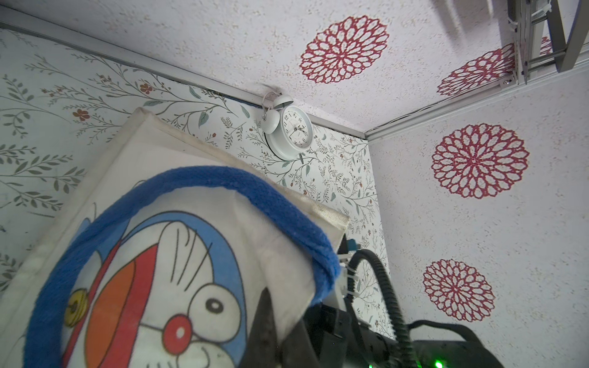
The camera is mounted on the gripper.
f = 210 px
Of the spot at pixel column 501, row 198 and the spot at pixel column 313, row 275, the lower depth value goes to the spot at pixel column 313, row 275.
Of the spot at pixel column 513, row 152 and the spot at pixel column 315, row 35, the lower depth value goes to the spot at pixel column 315, row 35.
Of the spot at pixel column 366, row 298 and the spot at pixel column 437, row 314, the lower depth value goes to the spot at pixel column 366, row 298.
